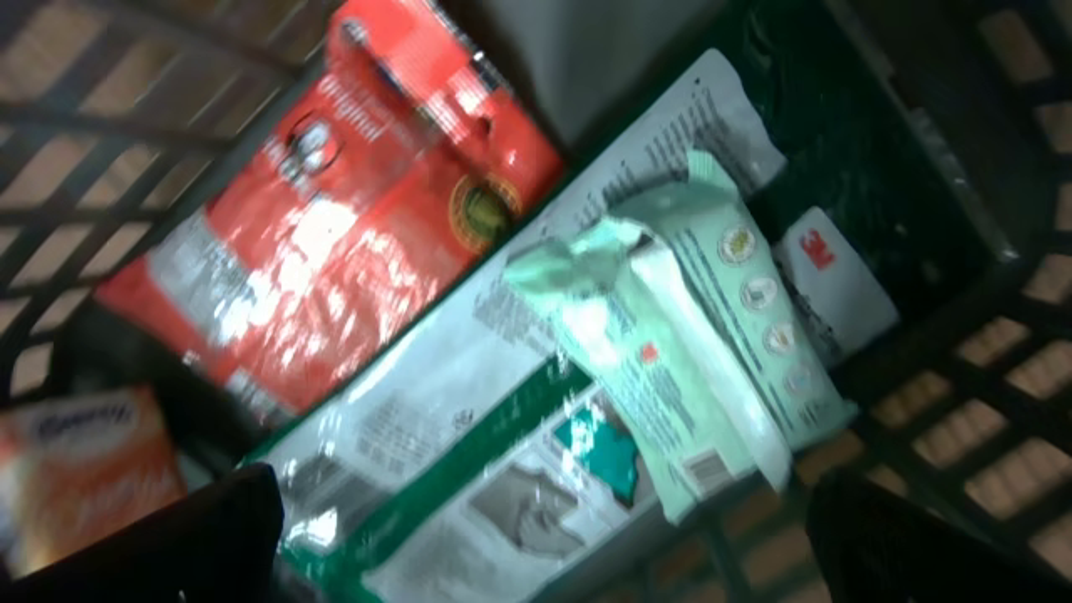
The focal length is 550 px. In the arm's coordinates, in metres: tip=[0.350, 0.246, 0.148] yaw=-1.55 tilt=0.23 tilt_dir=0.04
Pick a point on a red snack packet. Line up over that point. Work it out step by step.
Red snack packet: pixel (359, 215)
Where the gripper would land: (538, 331)
Error right in the picture ≈ -0.058 m
Error up in the picture ≈ 0.042 m
Picture right, in the arm's axes = (cos(yaw), sin(yaw)) = (cos(-1.55), sin(-1.55)) = (0.021, -1.000)
Picture up, in the arm's axes = (-sin(yaw), cos(yaw)) = (1.000, 0.021)
Move = error right × picture right + error up × picture up = -0.058 × (0.021, -1.000) + 0.042 × (1.000, 0.021) = (0.041, 0.059) m
Target = tip + move = (0.350, 0.246) + (0.041, 0.059) = (0.391, 0.305) m
Distance to move = √(0.041² + 0.059²) = 0.072 m
Lined up already (within 0.02 m)? 0.072 ≥ 0.02, so no
